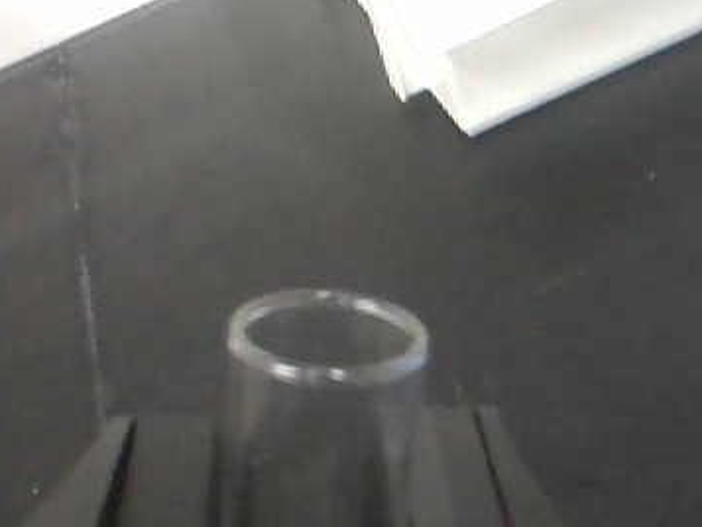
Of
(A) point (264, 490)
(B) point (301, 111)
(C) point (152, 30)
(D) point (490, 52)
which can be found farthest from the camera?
(C) point (152, 30)

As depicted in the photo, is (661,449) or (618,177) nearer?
(661,449)

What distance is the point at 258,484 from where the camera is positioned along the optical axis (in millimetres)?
95

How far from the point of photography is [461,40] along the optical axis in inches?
12.87

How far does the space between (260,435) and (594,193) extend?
0.26 meters

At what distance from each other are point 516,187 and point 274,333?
0.844ft

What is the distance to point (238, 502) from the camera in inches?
3.82

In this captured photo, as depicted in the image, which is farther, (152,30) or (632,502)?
(152,30)

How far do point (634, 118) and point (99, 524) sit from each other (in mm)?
309

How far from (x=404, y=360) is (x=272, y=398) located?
0.01 metres

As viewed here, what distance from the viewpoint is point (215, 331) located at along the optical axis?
352mm

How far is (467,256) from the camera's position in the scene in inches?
13.23

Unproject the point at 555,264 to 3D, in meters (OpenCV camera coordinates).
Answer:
(0.066, 0.000, 0.319)

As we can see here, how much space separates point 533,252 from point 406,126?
0.10 metres

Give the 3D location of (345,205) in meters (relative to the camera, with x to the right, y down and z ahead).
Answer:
(-0.002, -0.023, 0.382)

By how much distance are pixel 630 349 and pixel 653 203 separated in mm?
62

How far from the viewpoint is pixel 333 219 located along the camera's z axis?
1.239ft

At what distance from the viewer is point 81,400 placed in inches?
13.74

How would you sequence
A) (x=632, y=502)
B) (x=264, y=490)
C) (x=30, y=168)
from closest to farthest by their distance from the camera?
(x=264, y=490)
(x=632, y=502)
(x=30, y=168)

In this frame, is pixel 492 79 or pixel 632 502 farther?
pixel 492 79

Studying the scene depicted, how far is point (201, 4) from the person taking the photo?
0.58 meters

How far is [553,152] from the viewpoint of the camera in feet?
1.19

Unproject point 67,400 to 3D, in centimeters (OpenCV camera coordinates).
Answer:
(-10.2, 5.0, 35.2)
